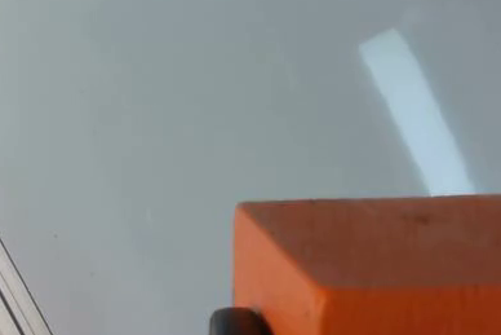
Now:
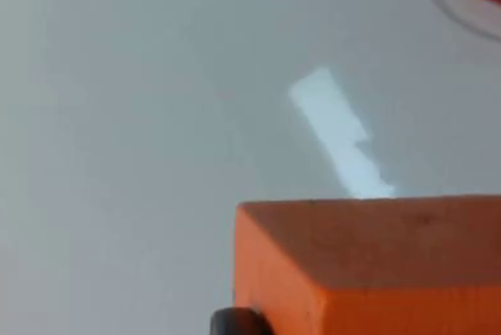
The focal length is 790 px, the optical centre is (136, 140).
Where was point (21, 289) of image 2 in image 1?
[107, 162]
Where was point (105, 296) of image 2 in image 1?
[196, 180]
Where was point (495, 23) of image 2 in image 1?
out of view
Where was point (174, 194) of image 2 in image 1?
[283, 80]
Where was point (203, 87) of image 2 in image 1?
out of view
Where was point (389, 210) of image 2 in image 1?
on the gripper
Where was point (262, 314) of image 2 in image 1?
on the gripper
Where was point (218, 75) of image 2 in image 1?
out of view
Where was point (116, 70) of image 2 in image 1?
out of view
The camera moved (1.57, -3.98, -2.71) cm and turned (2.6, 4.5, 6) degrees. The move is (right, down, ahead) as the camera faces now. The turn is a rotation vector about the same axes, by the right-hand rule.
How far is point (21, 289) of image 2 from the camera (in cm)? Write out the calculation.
In image 1: (107, 162)
Lens distortion: small
Without the rotation = (107, 162) rotated by (-2.6, -4.5, -6) degrees = (49, 204)
Disparity in y = 204 - 289 = -85 px
Pixels from centre = 204 - 140 = 64 px
Depth = (focal length * move down - pixels from centre * move ahead) / disparity = (790 * (-3.98) - 64 * (-2.71)) / (-85) = (-3144.2 - (-173.44)) / (-85) = -2970.76 / (-85) = 35.0 cm
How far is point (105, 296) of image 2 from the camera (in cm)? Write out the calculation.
In image 1: (196, 180)
Lens distortion: small
Without the rotation = (196, 180) rotated by (-2.6, -4.5, -6) degrees = (140, 213)
Disparity in y = 213 - 296 = -83 px
Pixels from centre = 213 - 140 = 73 px
Depth = (focal length * move down - pixels from centre * move ahead) / disparity = (790 * (-3.98) - 73 * (-2.71)) / (-83) = (-3144.2 - (-197.83)) / (-83) = -2946.37 / (-83) = 35.5 cm
